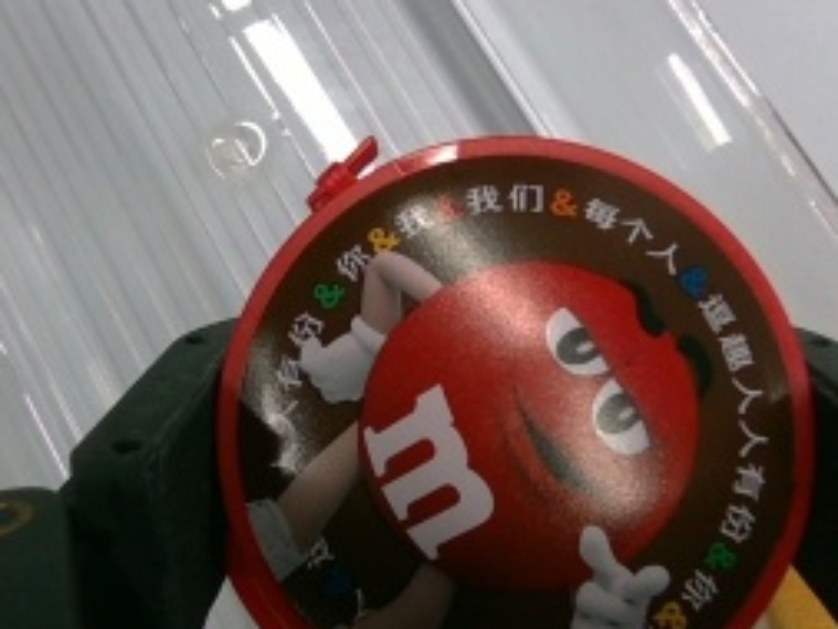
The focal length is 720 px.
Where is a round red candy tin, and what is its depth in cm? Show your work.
Position in the image: (518, 435)
Opposite edges: (220, 425), (809, 425)
Span in the image = 809 - 220 = 589 px
True span ≈ 5.7 cm
Distance from the camera = focal length * true span / span in the image = 720 * 5.7 / 589 = 7.0 cm
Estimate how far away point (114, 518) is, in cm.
6.2
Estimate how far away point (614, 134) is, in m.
0.199
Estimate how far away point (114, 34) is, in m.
0.196
